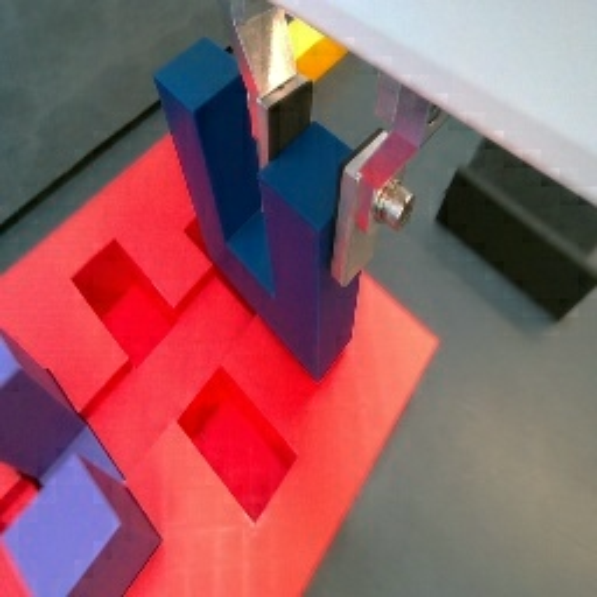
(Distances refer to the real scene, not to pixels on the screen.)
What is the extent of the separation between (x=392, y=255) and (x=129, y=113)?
27.4 cm

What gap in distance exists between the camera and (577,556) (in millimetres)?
231

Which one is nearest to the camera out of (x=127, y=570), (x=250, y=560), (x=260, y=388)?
(x=127, y=570)

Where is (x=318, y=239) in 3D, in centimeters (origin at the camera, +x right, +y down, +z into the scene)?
(0.9, -1.6, 12.2)

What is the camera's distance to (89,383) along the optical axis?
8.18 inches

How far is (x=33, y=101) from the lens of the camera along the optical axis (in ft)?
1.023

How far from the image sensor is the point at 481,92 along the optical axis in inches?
2.47

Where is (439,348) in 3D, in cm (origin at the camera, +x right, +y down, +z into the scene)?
(11.6, 2.8, 28.5)

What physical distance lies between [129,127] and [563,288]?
1.325 feet

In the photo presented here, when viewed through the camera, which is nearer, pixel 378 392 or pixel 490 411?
pixel 378 392

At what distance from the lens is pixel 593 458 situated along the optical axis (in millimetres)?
256

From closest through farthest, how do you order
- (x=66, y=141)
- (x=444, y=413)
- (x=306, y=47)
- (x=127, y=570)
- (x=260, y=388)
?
1. (x=127, y=570)
2. (x=260, y=388)
3. (x=444, y=413)
4. (x=66, y=141)
5. (x=306, y=47)

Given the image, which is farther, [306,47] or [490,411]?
[306,47]

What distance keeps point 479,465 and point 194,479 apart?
191 mm

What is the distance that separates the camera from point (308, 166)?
0.434 ft

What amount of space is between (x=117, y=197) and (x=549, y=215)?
0.362 metres

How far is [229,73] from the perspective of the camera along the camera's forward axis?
16.0 cm

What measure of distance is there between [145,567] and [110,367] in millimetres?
85

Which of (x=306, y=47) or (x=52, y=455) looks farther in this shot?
(x=306, y=47)

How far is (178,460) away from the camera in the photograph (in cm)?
19.4

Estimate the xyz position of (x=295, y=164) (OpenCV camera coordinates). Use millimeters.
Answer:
(1, -37, 133)

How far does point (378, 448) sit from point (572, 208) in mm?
260

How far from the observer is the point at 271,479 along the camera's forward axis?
23.4cm
